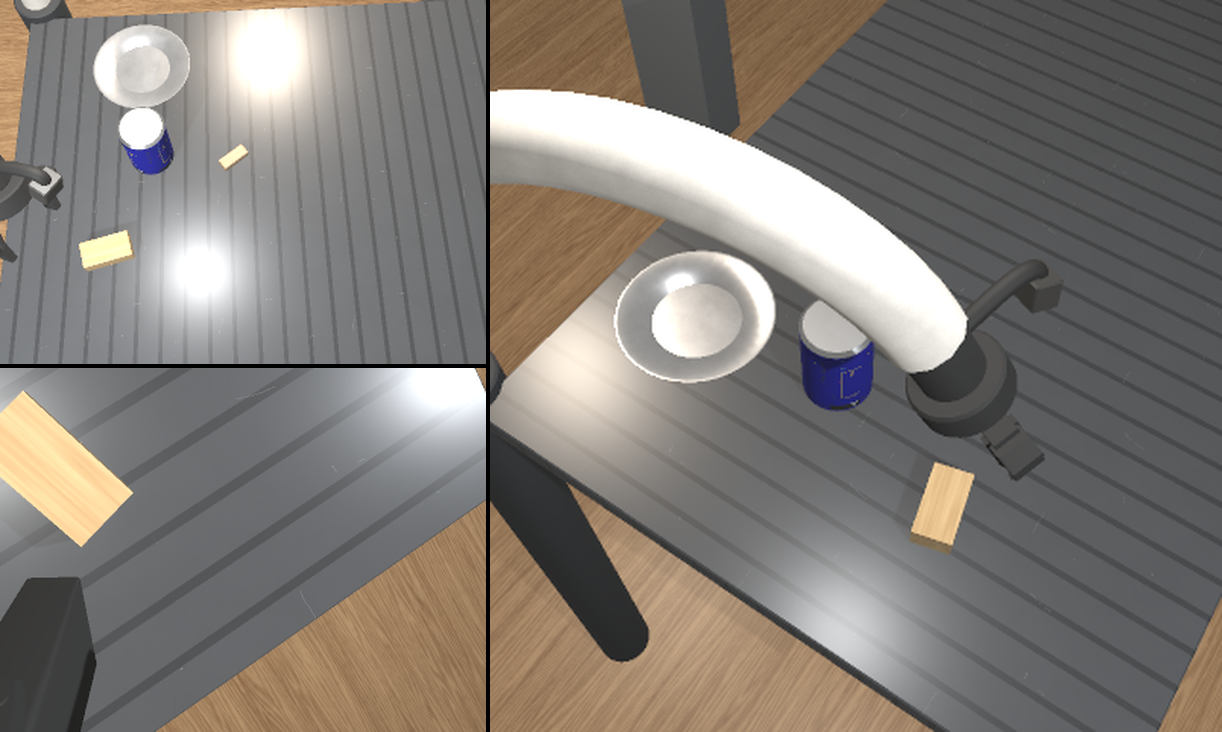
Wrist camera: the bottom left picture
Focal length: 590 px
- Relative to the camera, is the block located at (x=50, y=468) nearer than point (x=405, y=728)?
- Yes.
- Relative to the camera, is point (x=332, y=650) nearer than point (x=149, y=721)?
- No.
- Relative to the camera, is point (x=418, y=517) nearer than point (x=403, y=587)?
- Yes.
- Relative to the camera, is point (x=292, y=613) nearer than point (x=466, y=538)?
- Yes.
